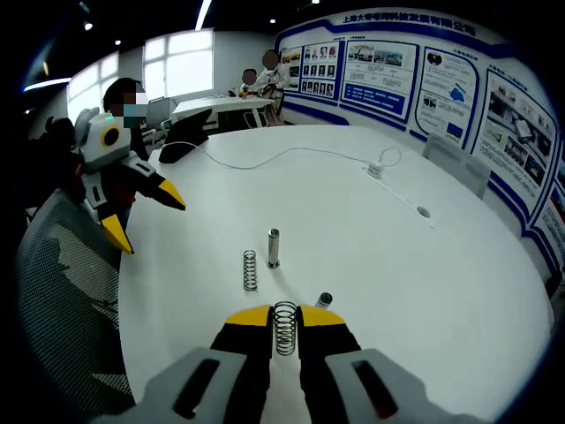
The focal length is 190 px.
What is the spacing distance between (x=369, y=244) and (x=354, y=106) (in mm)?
2671

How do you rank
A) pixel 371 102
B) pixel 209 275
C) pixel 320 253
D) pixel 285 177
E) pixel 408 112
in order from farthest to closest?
1. pixel 371 102
2. pixel 408 112
3. pixel 285 177
4. pixel 320 253
5. pixel 209 275

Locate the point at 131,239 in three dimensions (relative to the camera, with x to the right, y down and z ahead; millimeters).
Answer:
(-264, 37, 236)

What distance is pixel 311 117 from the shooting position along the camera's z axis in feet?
10.306

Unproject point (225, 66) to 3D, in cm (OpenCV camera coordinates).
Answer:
(-138.4, -349.3, 306.2)

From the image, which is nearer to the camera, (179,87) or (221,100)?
(221,100)

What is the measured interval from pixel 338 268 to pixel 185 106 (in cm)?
262.9

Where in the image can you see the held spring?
[285,329]

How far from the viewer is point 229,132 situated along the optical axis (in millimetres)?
673

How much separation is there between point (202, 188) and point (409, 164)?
0.706m

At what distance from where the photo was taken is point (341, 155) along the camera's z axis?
1.768ft

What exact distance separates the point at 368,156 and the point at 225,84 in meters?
4.389

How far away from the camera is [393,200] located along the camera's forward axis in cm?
37.5

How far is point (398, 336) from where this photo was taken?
0.157 m

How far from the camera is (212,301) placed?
0.186 meters

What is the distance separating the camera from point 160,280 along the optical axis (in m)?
0.194

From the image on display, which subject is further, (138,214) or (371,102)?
(371,102)

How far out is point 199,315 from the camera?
17.1cm
